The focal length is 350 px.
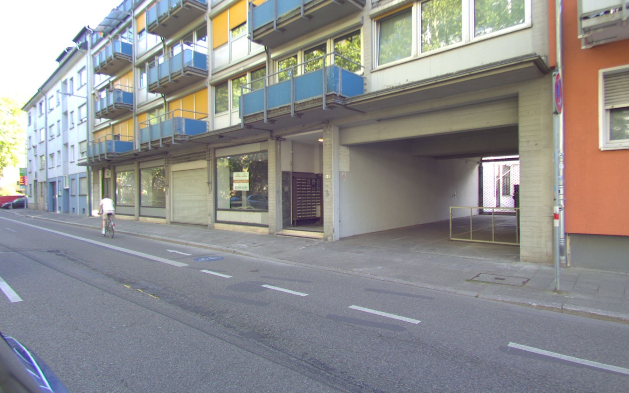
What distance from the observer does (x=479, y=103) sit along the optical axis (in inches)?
318

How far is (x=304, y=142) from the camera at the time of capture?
1304 cm

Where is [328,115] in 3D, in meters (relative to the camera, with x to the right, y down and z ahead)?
(0.41, -2.23, 9.83)

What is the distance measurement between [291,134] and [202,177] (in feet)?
18.4

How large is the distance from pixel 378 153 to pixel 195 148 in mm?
8247

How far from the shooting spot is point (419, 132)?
9024mm

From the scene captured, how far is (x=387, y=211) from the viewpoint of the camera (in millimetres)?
12764

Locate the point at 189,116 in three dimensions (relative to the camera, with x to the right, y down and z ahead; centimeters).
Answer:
(-581, -363, 1611)

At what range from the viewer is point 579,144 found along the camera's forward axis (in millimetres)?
6225

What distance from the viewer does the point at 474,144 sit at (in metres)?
12.5

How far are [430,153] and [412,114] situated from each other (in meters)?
4.92

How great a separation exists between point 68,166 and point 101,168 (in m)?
9.22

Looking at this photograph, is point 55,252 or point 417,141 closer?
point 55,252

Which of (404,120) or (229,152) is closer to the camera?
(404,120)

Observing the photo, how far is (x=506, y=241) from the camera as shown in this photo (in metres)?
8.87

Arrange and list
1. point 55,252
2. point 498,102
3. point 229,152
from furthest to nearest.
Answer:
point 229,152 > point 55,252 > point 498,102

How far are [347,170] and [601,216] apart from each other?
637 cm

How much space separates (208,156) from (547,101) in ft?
39.7

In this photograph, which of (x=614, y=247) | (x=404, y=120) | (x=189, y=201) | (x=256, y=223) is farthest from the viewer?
(x=189, y=201)

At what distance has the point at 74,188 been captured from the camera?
29.5 meters

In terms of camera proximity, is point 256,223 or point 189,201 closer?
point 256,223

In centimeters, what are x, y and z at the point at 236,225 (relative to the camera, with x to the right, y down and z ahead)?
(-308, 109, 1375)

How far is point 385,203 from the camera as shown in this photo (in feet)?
41.5
